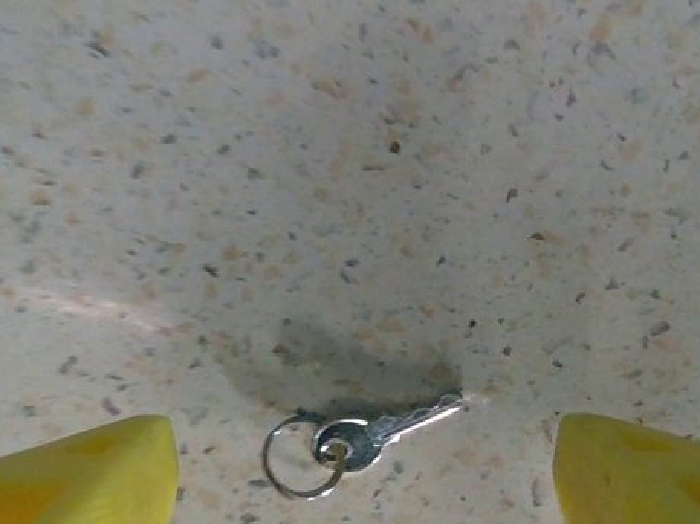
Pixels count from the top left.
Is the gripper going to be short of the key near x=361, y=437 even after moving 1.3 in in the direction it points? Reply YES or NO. NO.
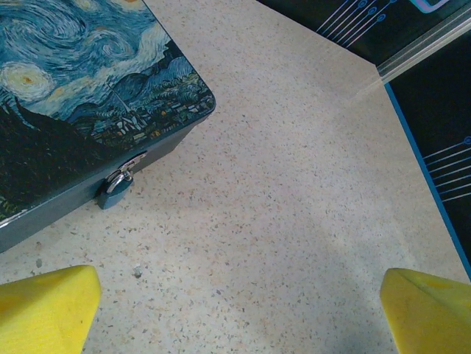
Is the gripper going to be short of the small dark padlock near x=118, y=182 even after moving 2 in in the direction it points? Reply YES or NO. YES.
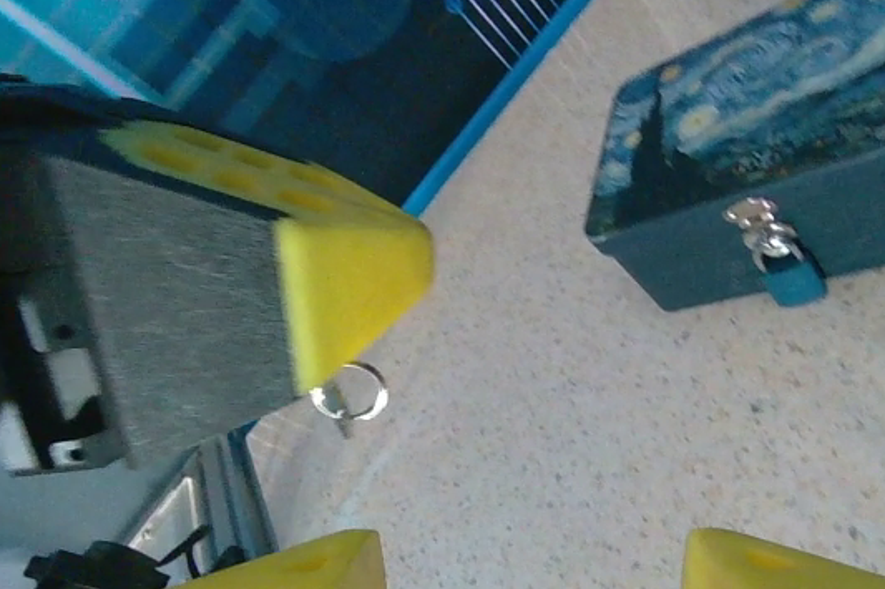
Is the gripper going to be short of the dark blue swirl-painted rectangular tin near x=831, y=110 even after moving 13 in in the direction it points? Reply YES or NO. NO.
